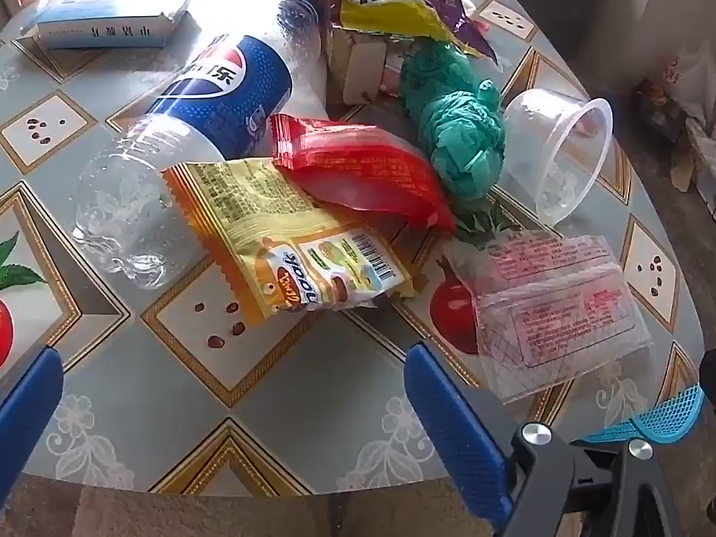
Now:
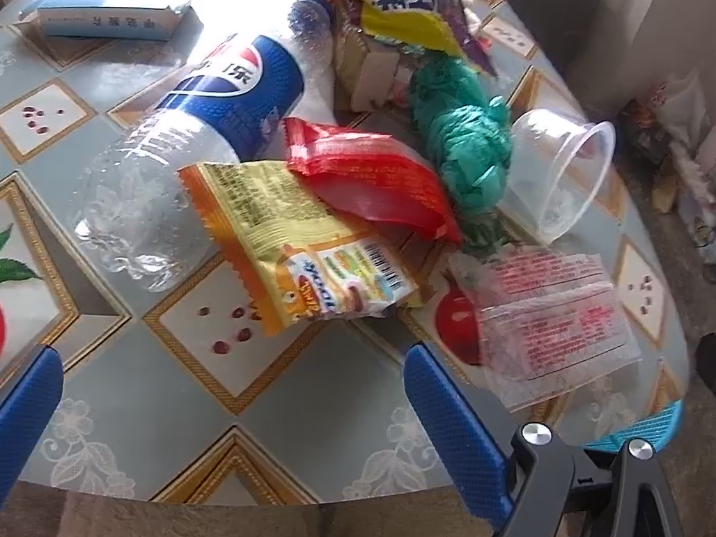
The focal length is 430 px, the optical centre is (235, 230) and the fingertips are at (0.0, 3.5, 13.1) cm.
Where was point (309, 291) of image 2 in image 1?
[289, 282]
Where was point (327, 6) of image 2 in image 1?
[314, 2]
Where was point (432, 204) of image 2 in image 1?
[421, 192]
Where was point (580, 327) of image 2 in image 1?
[585, 311]
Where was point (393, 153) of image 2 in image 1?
[379, 143]
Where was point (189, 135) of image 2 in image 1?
[172, 137]
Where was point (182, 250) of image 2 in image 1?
[169, 248]
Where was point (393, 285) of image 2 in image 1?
[381, 275]
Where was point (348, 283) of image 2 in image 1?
[332, 273]
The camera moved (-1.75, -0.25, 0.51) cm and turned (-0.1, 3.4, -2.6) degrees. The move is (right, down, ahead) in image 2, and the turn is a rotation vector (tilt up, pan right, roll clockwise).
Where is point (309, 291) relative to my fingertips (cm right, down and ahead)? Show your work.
Match in image 1: (289, 282)
Lens distortion: small
With the camera's turn undone = (289, 282) rotated by (0.1, -3.4, 2.6) degrees = (261, 283)
Parallax in x = 261 − 309 = -48 px
Pixels from centre = 261 − 235 = 26 px
Depth = (focal length × move right − pixels from centre × move ahead) / parallax = (430 × (-1.75) − 26 × 0.51) / (-48) = (-752.5 − 13.26) / (-48) = -765.76 / (-48) = 16.0 cm
Right of the camera = (x − centre x) × depth / focal length = (309 − 235) × 16.0 / 430 = 2.8 cm
Down from the camera = (y − centre y) × depth / focal length = (291 − 230) × 16.0 / 430 = 2.3 cm
Offset = (right, down, depth) − fingertips = (2.8, 2.3, 16.0) − (0.0, 3.5, 13.1) = (2.8, -1.2, 2.9) cm
Is that point where the fingertips would close? no
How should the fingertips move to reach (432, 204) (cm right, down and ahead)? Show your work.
Match in image 1: (421, 192)
Lens distortion: noticeable, but triangulation still works here
With the camera's turn undone = (421, 192) rotated by (0.1, -3.4, 2.6) degrees = (393, 200)
Parallax in x = 393 − 432 = -39 px
Pixels from centre = 393 − 235 = 158 px
Depth = (focal length × move right − pixels from centre × move ahead) / parallax = (430 × (-1.75) − 158 × 0.51) / (-39) = (-752.5 − 80.58) / (-39) = -833.08 / (-39) = 21.4 cm
Right of the camera ≈ 10.7 cm
Down from the camera ≈ -1.4 cm
Offset = (right, down, depth) − fingertips = (10.7, -1.4, 21.4) − (0.0, 3.5, 13.1) = (10.7, -4.9, 8.3) cm
Is that point where the fingertips would close? no
